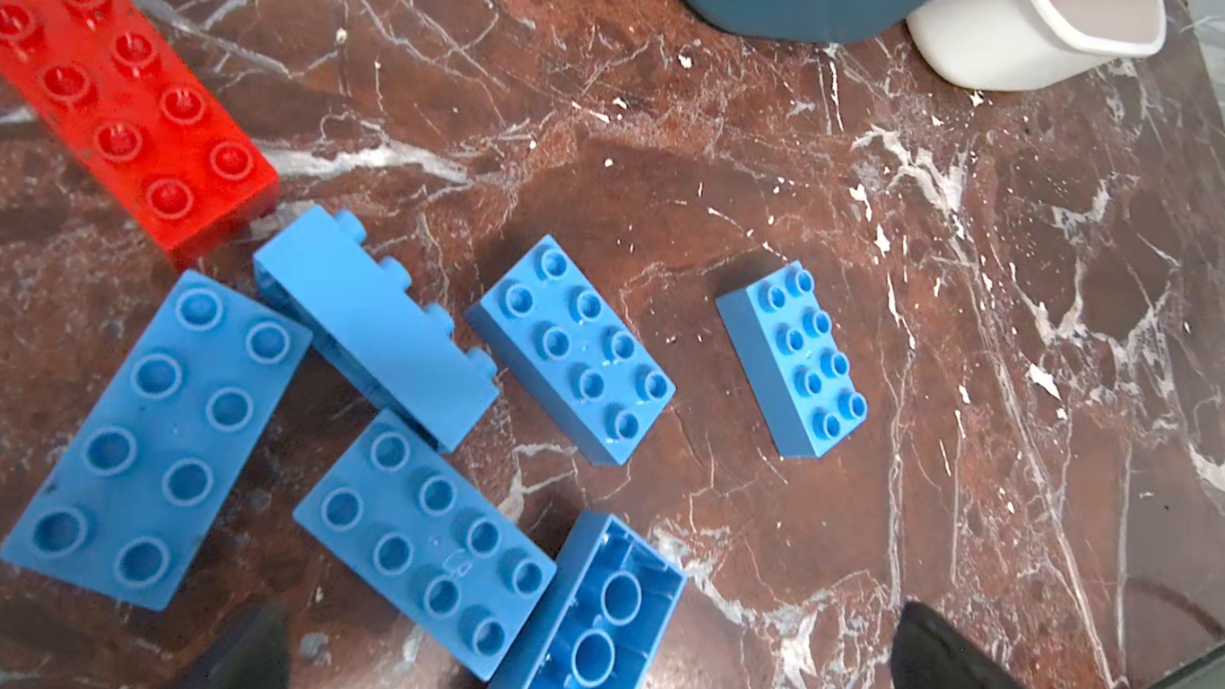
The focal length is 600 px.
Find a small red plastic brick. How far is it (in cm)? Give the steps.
Location: (63, 37)
Endpoints: (72, 151), (177, 56)
Span in the image = √((177 − 72)² + (151 − 56)²) = 142 px
Real span ≈ 3.2 cm
Depth = focal length × real span / span in the image = 600 × 3.2 / 142 = 13.5 cm
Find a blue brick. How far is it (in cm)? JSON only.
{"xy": [110, 530], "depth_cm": 12.6}
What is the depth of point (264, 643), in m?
0.088
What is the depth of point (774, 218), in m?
0.263
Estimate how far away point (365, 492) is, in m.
0.150
